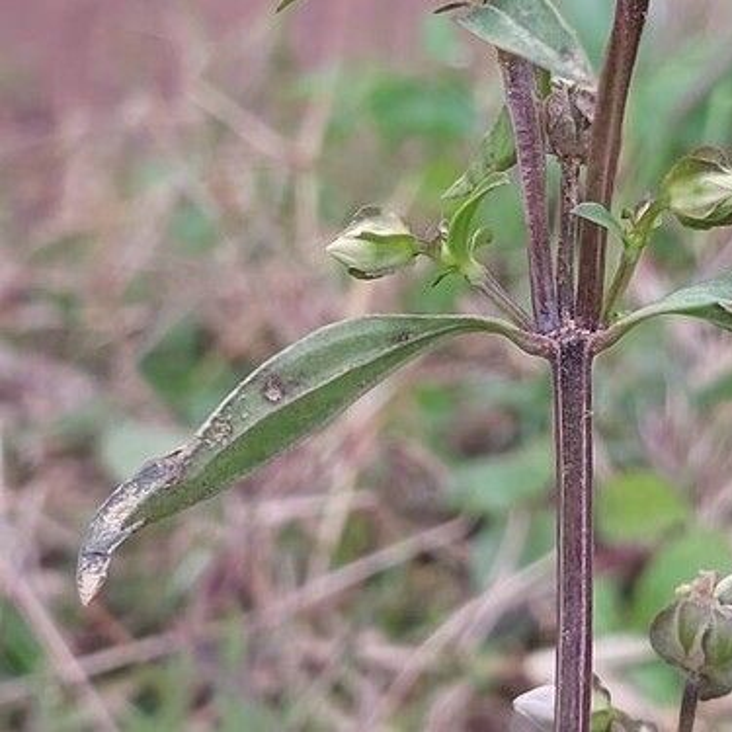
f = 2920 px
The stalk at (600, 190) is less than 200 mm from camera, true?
no

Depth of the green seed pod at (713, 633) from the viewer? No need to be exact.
302 mm from the camera.

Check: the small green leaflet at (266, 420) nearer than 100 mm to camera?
no

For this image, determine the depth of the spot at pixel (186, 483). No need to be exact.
Somewhere near 280 mm.

